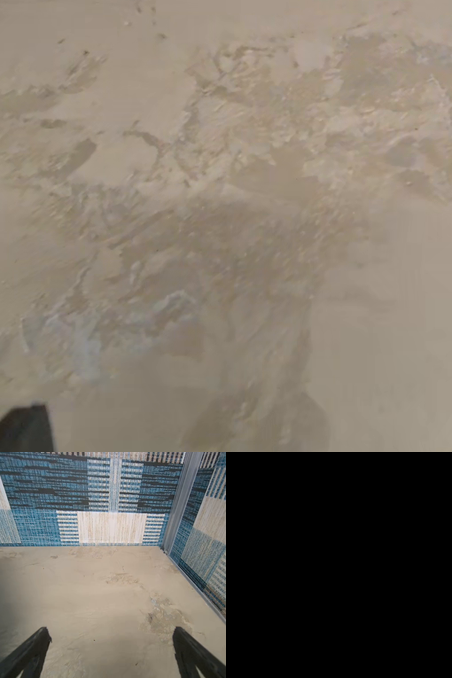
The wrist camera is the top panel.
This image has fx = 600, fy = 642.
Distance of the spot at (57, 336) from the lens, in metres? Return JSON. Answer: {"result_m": 0.240}
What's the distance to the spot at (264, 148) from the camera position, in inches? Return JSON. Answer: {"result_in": 10.1}
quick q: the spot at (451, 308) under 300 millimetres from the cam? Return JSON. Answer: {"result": true}
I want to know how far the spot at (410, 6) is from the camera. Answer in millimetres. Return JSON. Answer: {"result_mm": 275}
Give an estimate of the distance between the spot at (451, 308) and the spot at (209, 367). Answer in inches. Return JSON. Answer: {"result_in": 3.5}
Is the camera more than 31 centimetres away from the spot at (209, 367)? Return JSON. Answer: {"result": false}
